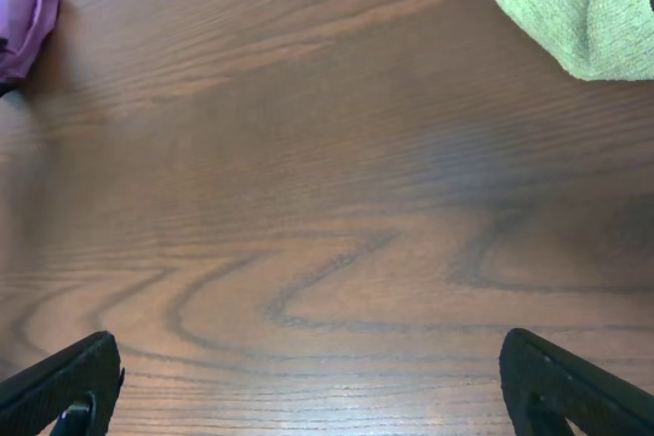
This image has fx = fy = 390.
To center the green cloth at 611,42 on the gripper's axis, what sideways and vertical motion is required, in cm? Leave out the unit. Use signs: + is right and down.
17.8, -6.9
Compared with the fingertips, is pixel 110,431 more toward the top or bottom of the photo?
bottom
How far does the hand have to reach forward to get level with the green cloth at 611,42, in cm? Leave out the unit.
17.9
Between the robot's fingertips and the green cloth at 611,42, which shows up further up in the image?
the green cloth at 611,42
